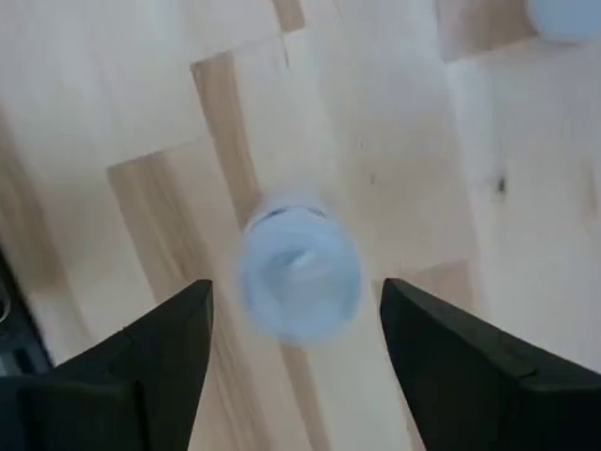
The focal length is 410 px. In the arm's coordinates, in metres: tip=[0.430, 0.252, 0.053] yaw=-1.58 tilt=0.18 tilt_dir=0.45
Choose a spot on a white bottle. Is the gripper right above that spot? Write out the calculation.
White bottle: at (570, 20)
Spot straight below the gripper: (297, 249)
Offset right in the image ≈ 0.089 m
Offset up in the image ≈ 0.081 m
Image right, in the arm's axes = (cos(yaw), sin(yaw)) = (cos(-1.58), sin(-1.58)) = (-0.009, -1.000)
Image up, in the arm's axes = (-sin(yaw), cos(yaw)) = (1.000, -0.009)
Move = offset right × image right + offset up × image up = 0.089 × (-0.009, -1.000) + 0.081 × (1.000, -0.009) = (0.080, -0.090) m
Goal = tip + move = (0.430, 0.252) + (0.080, -0.090) = (0.510, 0.162) m
Distance to move = √(0.080² + (-0.090)²) = 0.120 m
Lined up (within 0.02 m)? 0.120 ≥ 0.02, so no
